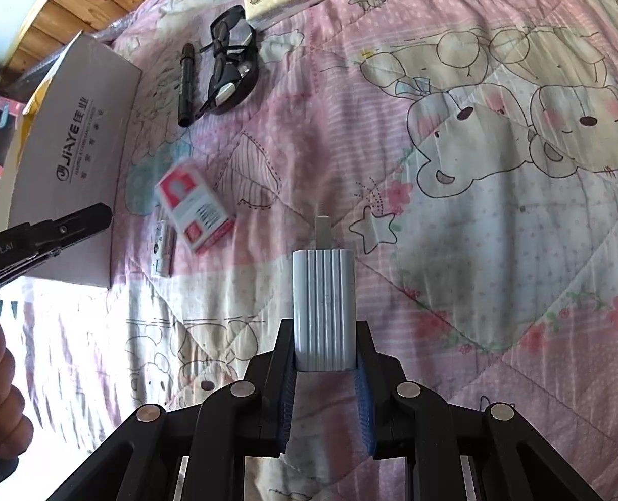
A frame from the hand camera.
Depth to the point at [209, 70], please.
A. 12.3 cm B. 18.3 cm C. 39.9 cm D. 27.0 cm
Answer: D
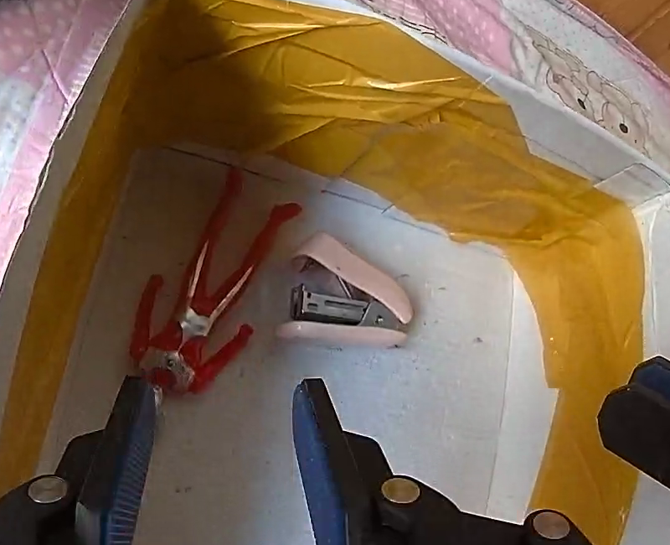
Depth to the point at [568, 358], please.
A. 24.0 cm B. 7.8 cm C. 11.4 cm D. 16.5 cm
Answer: A
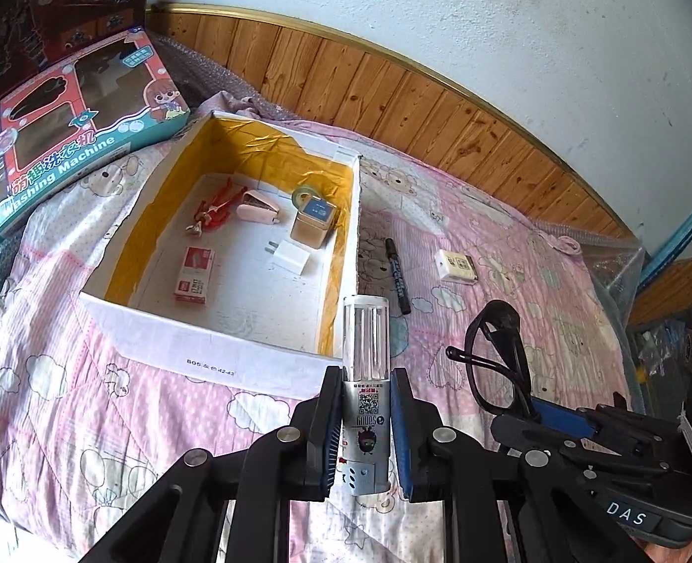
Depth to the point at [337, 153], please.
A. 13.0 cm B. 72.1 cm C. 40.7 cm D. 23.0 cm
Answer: C
